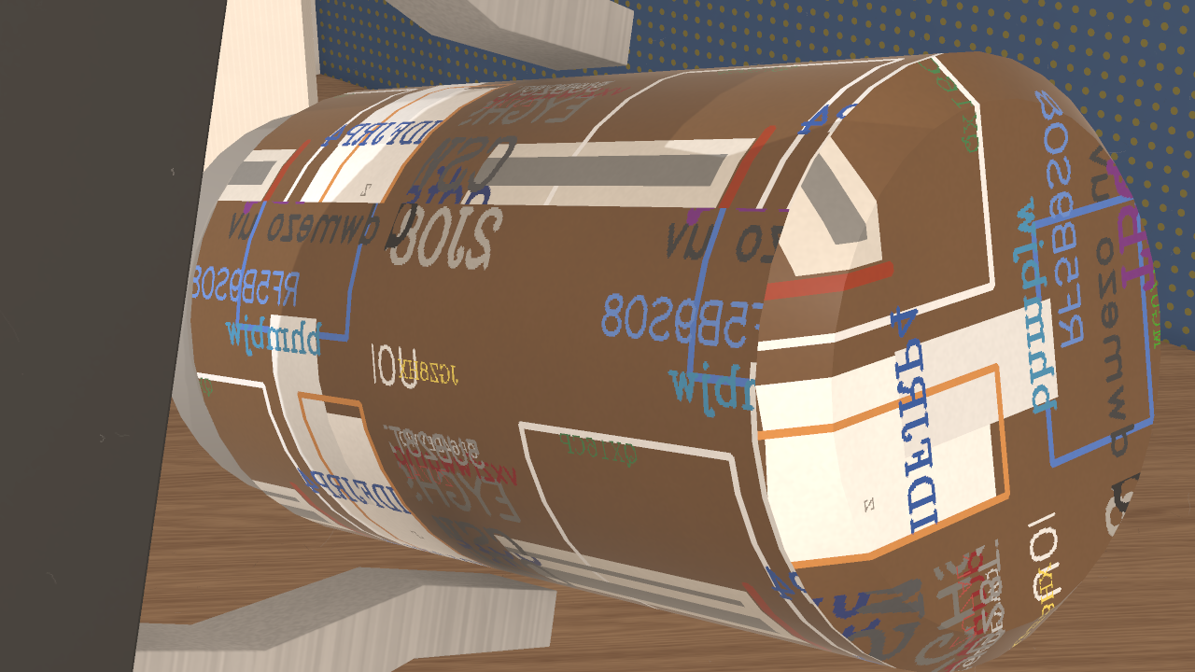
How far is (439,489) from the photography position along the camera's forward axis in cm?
26.9

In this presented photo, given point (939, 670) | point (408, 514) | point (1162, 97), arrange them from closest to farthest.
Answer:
point (939, 670)
point (408, 514)
point (1162, 97)

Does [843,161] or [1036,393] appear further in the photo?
[1036,393]

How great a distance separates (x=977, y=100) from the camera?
22.7 centimetres

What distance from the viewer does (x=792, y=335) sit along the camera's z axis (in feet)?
0.697

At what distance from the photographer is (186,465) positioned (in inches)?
91.36

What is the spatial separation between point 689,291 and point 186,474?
2.144 meters

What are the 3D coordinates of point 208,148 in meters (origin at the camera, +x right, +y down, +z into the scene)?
(-0.612, -0.295, 2.985)

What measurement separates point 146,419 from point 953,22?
8.619 feet

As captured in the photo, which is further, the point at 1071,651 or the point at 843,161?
the point at 1071,651

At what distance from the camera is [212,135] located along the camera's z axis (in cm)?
297.7

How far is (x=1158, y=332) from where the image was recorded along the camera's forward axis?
0.836 feet

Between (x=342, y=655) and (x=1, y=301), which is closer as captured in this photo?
(x=1, y=301)

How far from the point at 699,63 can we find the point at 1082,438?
2929 millimetres

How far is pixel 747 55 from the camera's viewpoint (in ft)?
10.012

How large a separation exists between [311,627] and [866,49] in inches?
106.17

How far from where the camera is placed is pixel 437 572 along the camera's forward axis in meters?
0.281

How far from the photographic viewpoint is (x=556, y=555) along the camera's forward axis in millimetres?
260

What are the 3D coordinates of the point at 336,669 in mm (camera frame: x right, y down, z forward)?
(-35, 44, 252)

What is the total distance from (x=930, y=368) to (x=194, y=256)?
0.466ft

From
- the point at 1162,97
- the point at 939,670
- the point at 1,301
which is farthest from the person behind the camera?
the point at 1162,97

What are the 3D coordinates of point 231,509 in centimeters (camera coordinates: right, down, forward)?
(-42.8, 20.2, 221.6)
